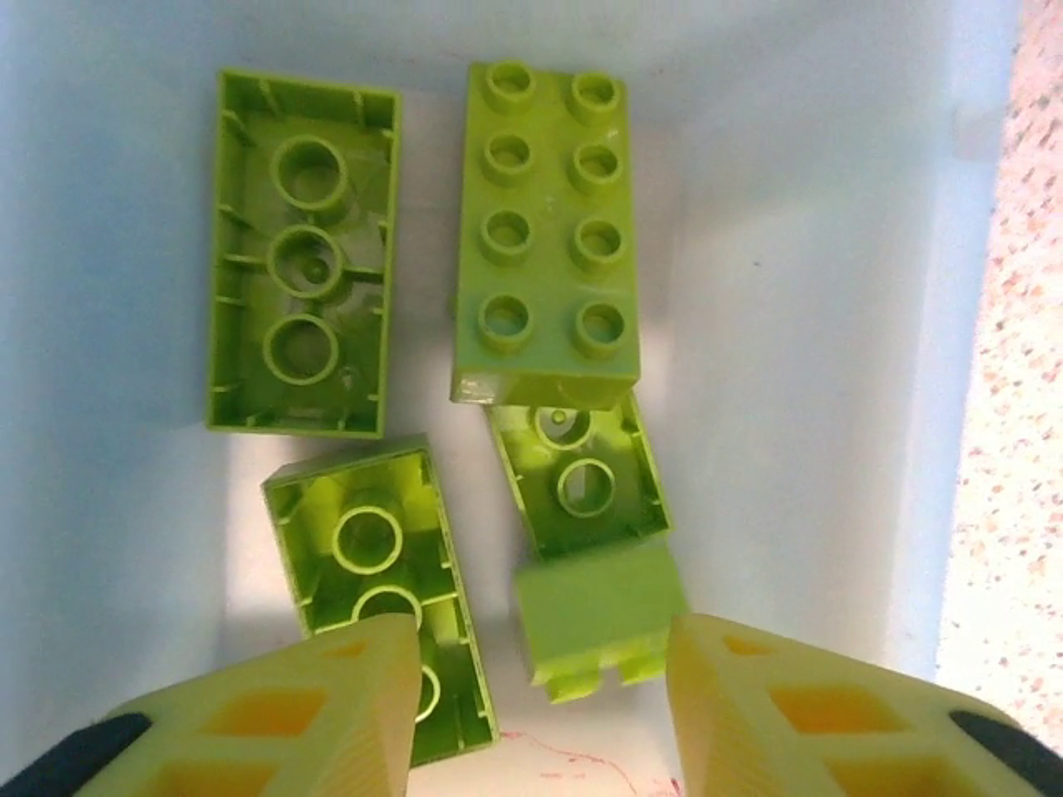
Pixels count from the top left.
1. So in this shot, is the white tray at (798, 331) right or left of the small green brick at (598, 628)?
right
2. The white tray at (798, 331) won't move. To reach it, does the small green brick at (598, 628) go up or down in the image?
up
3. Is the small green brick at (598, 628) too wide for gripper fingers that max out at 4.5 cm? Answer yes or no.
No
